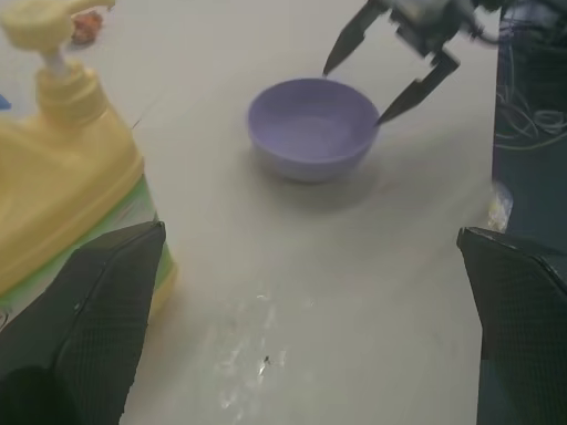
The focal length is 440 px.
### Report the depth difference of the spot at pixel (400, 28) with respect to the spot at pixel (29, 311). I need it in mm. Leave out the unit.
295

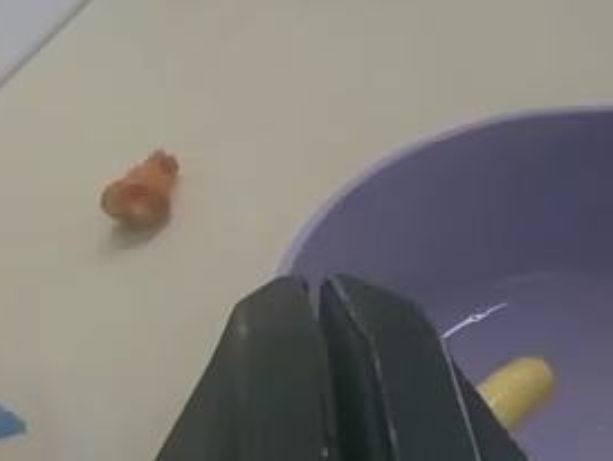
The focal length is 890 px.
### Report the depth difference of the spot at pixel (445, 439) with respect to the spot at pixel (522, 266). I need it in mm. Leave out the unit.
-167

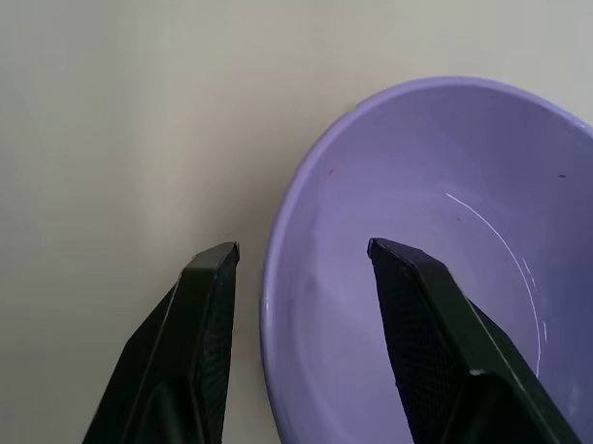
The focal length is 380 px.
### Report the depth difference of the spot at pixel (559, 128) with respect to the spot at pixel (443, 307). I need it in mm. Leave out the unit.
52

